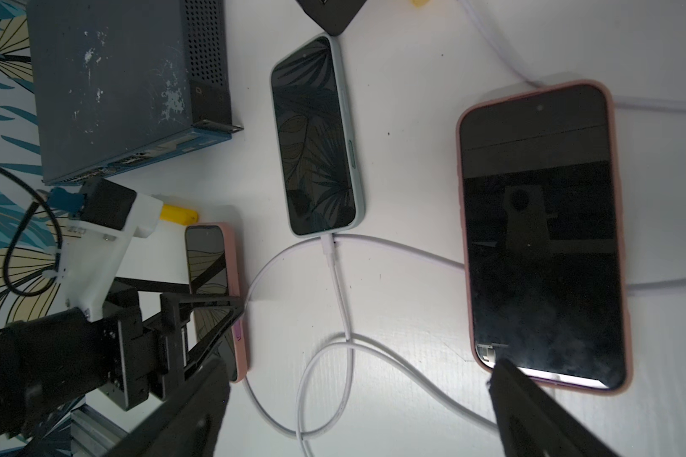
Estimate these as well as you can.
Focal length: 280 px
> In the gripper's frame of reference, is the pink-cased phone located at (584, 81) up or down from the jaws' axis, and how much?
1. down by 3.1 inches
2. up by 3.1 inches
2
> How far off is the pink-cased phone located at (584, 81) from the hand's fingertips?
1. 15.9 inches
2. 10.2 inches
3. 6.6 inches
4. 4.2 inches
3
